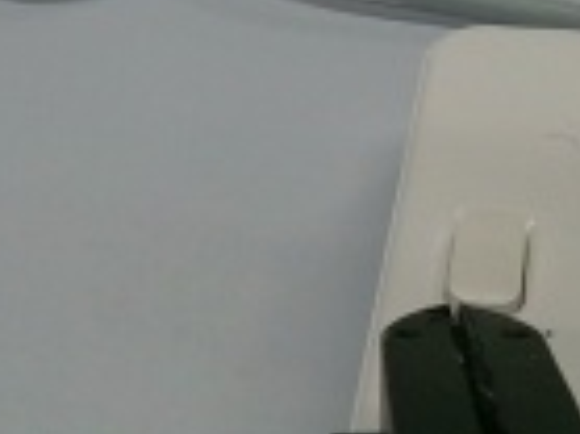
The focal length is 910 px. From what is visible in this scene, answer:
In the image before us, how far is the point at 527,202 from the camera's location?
0.461ft

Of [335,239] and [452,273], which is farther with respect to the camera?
[335,239]

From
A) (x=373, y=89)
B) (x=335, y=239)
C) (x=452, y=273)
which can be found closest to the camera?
(x=452, y=273)

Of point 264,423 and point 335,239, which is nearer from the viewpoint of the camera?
point 264,423

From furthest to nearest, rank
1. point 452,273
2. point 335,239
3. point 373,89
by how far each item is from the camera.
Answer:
point 373,89 > point 335,239 > point 452,273

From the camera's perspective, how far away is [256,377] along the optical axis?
158mm

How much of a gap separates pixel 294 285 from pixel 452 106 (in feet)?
0.144

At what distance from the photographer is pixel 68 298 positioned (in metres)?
0.175

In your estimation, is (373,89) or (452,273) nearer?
(452,273)

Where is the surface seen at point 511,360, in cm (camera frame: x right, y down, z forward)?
(2.2, 1.4, 8.7)

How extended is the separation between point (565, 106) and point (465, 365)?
0.079m

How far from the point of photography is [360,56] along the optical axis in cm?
21.6

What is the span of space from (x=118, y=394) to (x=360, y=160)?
70 mm

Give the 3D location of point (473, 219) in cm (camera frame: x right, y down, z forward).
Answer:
(2.8, 0.0, 13.8)

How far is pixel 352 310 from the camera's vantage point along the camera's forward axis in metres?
0.165

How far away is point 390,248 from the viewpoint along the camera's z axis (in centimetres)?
13.8

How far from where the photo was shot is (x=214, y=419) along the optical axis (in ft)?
0.502

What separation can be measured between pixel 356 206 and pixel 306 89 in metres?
0.038

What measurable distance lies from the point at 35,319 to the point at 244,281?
3.9 cm

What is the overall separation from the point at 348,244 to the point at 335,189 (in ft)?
0.050

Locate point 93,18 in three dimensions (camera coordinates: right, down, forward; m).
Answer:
(-0.048, -0.048, 0.237)

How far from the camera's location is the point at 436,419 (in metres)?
0.078

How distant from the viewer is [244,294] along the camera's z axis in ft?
0.560
